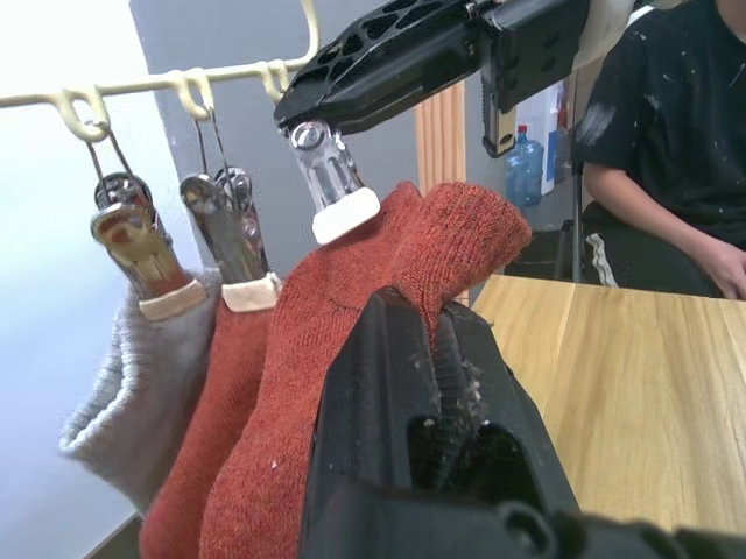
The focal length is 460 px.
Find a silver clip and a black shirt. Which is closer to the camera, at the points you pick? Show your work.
Silver clip: pixel (332, 185), depth ~ 14.2 cm
Black shirt: pixel (664, 141), depth ~ 85.6 cm
Depths: 14.2 < 85.6
Closer: silver clip
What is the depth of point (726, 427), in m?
0.303
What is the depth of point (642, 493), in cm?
28.4
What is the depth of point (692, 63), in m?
0.823
